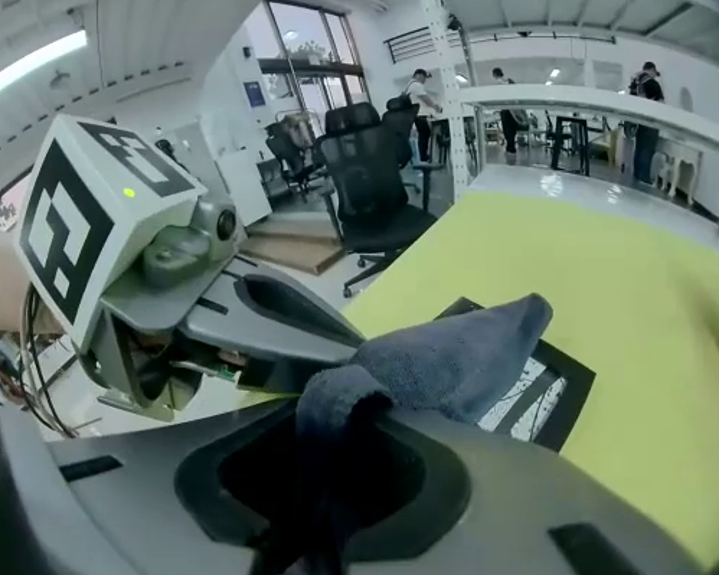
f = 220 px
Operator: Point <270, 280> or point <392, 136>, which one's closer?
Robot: point <270, 280>
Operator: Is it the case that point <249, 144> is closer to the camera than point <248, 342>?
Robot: no
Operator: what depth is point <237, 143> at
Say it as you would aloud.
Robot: two hundred fifty-five centimetres
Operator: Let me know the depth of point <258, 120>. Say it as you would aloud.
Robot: two hundred eighty-eight centimetres
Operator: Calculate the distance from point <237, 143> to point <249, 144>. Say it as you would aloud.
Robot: thirty-eight centimetres
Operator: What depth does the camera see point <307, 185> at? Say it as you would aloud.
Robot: three hundred thirty centimetres
